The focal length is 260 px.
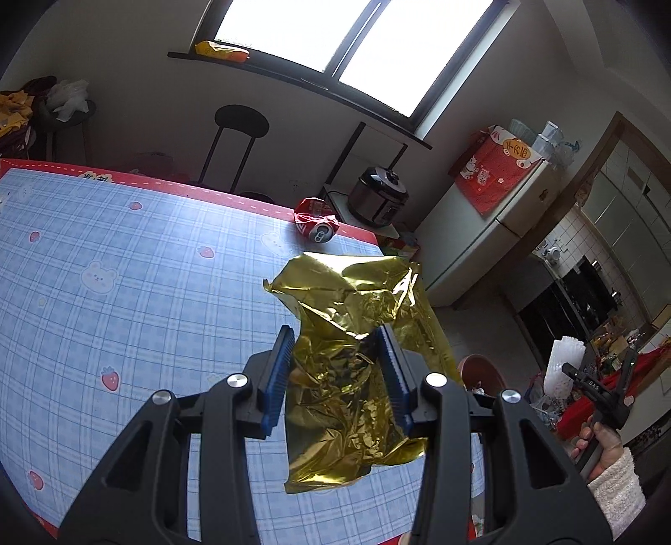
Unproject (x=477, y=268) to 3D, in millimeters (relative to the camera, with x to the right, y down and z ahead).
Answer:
(1030, -5, 1682)

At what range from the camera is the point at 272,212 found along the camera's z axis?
1.768ft

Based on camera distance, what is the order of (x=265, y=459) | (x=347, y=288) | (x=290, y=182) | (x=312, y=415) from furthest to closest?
(x=290, y=182) → (x=265, y=459) → (x=347, y=288) → (x=312, y=415)

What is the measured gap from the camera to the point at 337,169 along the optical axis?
4.728 ft

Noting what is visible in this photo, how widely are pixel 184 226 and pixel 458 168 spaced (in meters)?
1.749

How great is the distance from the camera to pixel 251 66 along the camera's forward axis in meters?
0.817

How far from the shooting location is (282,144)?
1213 millimetres

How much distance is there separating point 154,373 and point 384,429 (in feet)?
0.892

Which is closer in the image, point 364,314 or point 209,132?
point 364,314

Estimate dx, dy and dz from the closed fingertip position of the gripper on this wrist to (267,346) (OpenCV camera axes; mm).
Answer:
(-94, 71, 204)

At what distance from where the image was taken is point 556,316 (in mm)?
2245

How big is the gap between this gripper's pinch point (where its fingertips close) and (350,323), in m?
0.016

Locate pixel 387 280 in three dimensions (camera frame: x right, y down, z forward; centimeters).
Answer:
(2.8, 0.6, 13.9)

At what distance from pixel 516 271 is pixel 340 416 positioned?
3.562m

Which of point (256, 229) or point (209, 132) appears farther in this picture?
point (209, 132)

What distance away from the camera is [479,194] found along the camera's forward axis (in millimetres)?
1422

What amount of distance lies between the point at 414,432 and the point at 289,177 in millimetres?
1478

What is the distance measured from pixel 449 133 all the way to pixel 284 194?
1160 mm

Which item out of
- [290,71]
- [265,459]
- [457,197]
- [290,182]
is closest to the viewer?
[265,459]

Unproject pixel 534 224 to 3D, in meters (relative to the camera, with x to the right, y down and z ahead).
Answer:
(1.439, -0.321, 1.450)

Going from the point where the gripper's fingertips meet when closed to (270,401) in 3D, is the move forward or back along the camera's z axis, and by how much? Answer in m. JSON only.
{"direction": "back", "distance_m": 0.058}

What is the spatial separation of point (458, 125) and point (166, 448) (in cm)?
187.6

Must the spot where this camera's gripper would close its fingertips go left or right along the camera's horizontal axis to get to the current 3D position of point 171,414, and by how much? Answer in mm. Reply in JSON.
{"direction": "left", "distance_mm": 48}

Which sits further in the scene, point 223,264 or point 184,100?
point 184,100

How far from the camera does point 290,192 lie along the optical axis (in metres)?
1.487

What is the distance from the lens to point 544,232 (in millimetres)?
1546

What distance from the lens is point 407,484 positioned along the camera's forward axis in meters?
0.265
